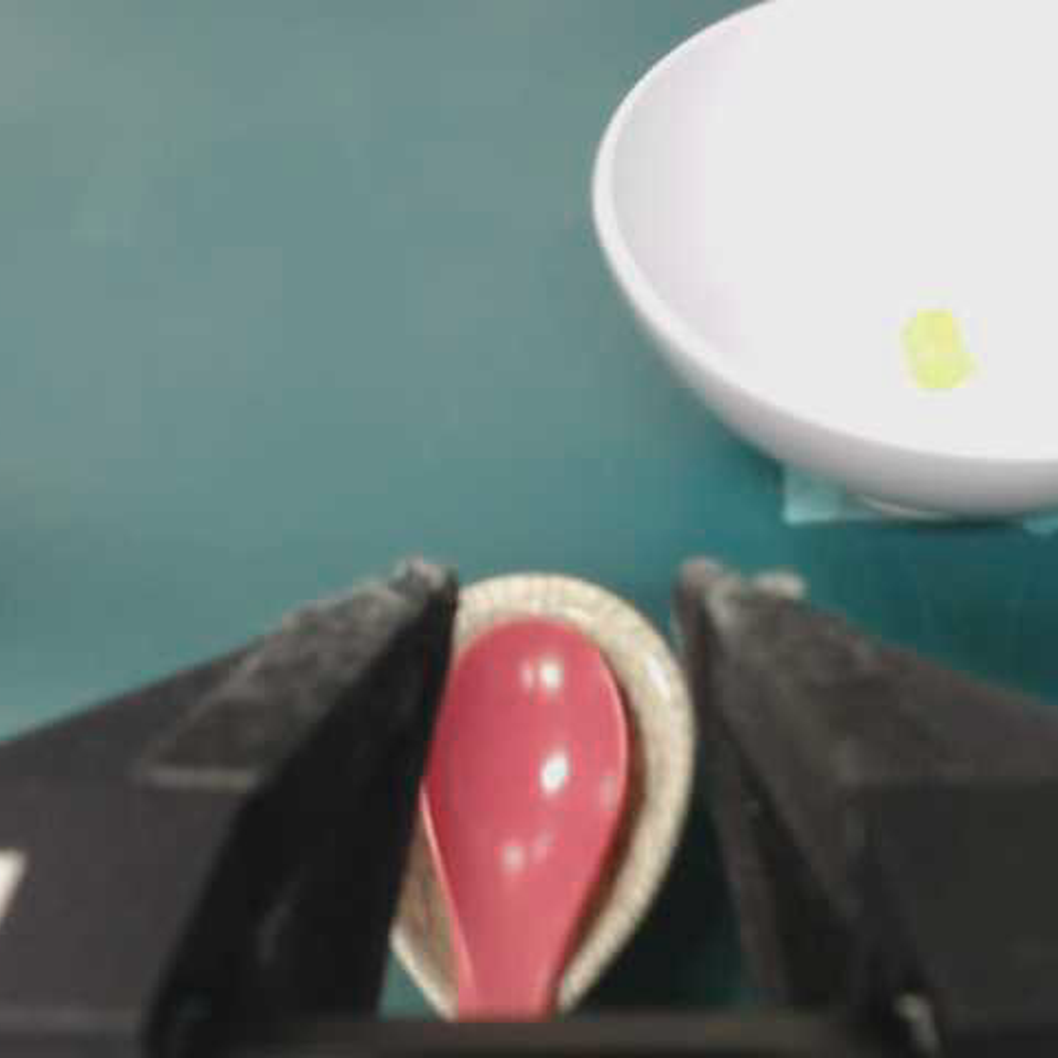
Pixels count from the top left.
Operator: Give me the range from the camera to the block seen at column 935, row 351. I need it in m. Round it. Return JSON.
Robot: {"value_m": 0.33}
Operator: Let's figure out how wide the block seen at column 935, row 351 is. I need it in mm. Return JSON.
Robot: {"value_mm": 14}
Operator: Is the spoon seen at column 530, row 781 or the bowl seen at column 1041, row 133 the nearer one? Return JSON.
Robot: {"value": "spoon"}
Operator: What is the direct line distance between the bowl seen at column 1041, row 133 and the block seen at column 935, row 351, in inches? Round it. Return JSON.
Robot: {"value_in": 3}
